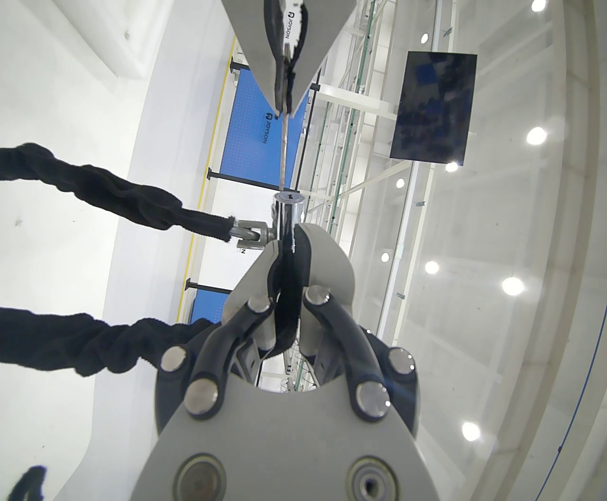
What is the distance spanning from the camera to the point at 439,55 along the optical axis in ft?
8.635

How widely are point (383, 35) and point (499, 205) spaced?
3.539 metres

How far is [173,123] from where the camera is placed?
1.670m

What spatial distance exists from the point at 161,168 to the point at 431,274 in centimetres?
414.5

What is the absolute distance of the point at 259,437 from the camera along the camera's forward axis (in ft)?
0.166

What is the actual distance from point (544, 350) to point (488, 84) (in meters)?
4.133

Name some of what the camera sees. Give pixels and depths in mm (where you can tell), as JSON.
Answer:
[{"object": "black fabric-sheathed cable", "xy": [118, 199]}, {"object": "thin key blade", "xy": [284, 151]}, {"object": "chrome cylinder", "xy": [288, 212], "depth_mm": 110}]

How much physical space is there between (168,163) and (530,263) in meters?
4.648

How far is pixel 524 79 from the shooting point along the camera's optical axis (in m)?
3.163

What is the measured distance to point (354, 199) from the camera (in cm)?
510.7

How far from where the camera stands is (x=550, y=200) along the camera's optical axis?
2974 millimetres

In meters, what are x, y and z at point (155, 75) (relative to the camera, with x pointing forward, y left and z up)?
(1.330, 0.904, 1.026)

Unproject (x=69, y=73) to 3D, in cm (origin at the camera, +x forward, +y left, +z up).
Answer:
(24.0, 27.6, 20.1)

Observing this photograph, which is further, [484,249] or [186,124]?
[484,249]

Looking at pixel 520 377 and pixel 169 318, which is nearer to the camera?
pixel 169 318

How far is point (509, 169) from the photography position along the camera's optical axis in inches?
131.67

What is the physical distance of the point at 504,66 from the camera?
3.266m

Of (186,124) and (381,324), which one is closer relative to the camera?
(186,124)
